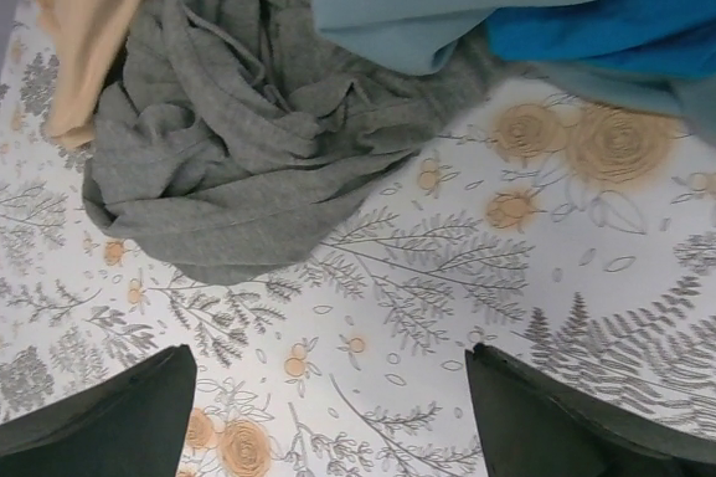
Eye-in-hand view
- blue-grey cloth position in the image: (432,39)
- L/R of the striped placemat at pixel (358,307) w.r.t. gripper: no striped placemat in view
